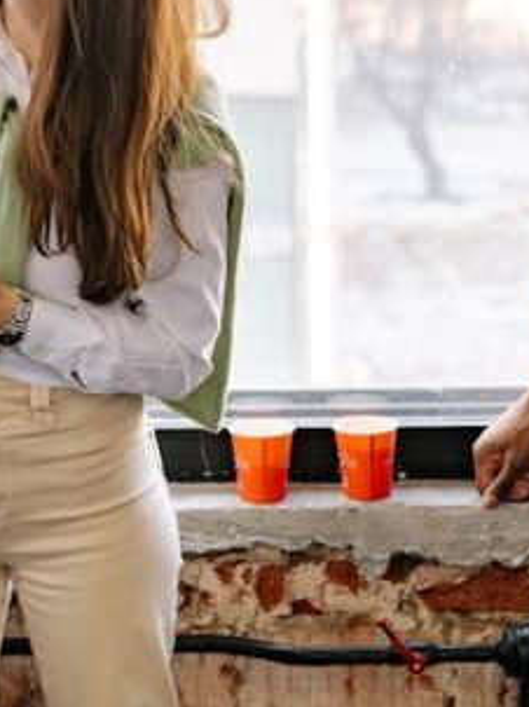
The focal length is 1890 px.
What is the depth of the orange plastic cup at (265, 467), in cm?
228.1
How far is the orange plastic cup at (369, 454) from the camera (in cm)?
226.8
